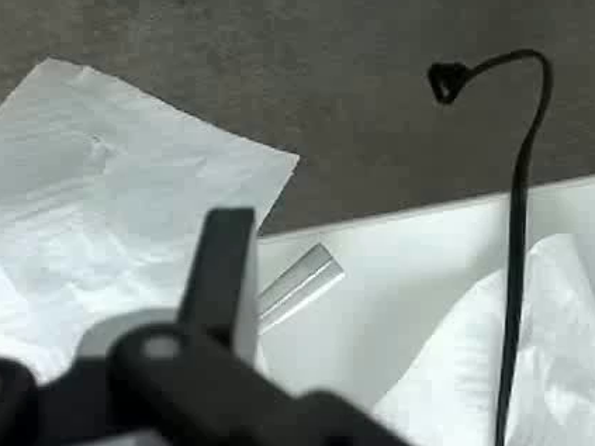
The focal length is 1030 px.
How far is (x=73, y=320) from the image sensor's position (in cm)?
50.6

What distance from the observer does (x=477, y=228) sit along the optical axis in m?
0.50

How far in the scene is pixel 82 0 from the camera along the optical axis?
129.7 centimetres

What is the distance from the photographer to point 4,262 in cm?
50.9

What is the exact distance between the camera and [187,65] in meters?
1.30

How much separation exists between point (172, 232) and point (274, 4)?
812mm

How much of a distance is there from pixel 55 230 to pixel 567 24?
0.90m

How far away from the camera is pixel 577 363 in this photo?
468 millimetres

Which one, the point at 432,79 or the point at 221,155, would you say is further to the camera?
the point at 432,79

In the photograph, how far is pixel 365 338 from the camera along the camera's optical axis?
20.44 inches

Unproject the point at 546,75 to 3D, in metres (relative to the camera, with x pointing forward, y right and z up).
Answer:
(1.243, 0.306, 0.181)

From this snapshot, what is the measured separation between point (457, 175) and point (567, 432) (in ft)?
2.74

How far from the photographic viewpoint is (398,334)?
20.35 inches

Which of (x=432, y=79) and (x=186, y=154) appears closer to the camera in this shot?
(x=186, y=154)

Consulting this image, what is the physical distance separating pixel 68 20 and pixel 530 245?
3.073ft

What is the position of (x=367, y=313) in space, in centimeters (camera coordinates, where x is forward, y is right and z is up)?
(51.7, 3.5, -4.4)

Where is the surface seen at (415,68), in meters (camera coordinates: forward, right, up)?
(1.273, 0.148, 0.194)

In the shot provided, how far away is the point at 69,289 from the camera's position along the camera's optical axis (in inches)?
19.92

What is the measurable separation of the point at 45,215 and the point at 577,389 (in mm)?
265

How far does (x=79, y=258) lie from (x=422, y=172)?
0.84 meters
